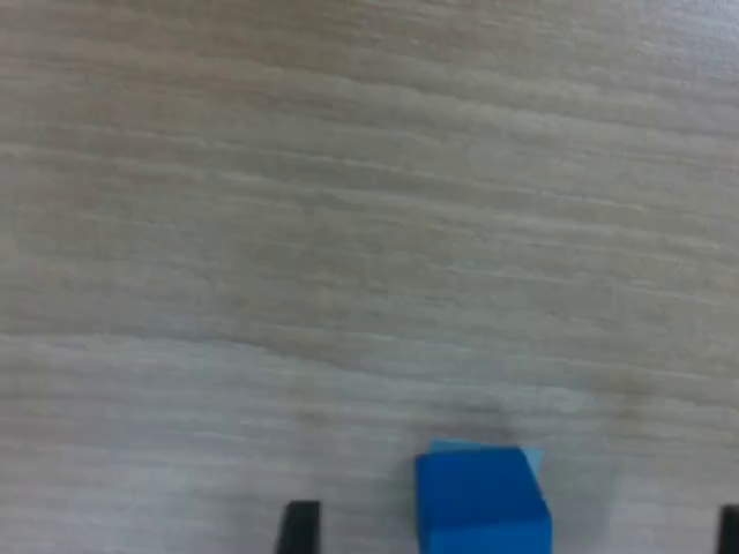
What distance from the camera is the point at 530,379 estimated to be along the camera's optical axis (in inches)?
6.36

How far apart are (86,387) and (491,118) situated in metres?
0.10

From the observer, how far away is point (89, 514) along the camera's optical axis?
16.9 cm

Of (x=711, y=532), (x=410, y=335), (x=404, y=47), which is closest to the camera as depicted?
(x=404, y=47)

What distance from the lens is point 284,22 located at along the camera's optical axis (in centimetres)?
13.4

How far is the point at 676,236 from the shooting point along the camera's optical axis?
0.15 metres

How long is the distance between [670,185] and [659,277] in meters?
0.02

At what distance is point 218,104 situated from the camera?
13.8cm

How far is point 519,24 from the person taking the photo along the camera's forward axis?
136 millimetres

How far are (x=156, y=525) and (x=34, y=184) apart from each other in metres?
0.09

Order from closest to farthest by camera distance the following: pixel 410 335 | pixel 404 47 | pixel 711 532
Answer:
1. pixel 404 47
2. pixel 410 335
3. pixel 711 532

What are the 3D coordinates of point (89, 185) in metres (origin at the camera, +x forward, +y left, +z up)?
(0.143, 0.056, 0.019)

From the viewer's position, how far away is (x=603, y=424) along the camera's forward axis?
16.6 centimetres

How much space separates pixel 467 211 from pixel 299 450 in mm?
68

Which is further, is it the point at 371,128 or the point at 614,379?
the point at 614,379

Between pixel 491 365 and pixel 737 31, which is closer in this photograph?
pixel 737 31

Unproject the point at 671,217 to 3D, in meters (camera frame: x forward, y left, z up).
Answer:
(0.150, -0.064, 0.013)

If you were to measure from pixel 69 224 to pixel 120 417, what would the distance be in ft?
0.15

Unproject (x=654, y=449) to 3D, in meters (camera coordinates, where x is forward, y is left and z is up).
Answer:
(0.169, -0.068, -0.041)

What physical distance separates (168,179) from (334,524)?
9.1 centimetres

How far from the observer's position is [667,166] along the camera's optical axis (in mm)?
146

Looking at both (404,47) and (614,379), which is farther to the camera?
(614,379)

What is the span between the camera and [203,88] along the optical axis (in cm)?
13.7
